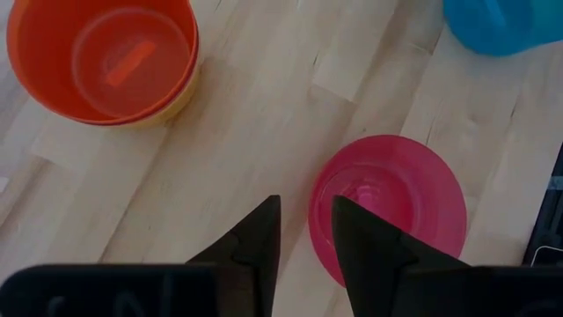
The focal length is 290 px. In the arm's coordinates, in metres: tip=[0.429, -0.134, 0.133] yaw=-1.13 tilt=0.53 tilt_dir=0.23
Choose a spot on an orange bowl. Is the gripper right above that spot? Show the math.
Orange bowl: pixel (101, 56)
Where the gripper would land: (276, 211)
Error right in the picture ≈ -0.143 m
Error up in the picture ≈ 0.121 m
Picture right, in the arm's axes = (cos(yaw), sin(yaw)) = (cos(-1.13), sin(-1.13)) = (0.427, -0.904)
Picture up, in the arm's axes = (-sin(yaw), cos(yaw)) = (0.904, 0.427)
Move = error right * picture right + error up * picture up = -0.143 * (0.427, -0.904) + 0.121 * (0.904, 0.427) = (0.048, 0.181) m
New position = tip + move = (0.429, -0.134) + (0.048, 0.181) = (0.477, 0.047) m
Length of the move = sqrt(0.048^2 + 0.181^2) = 0.187 m
Lined up (within 0.02 m)? 0.187 >= 0.02, so no
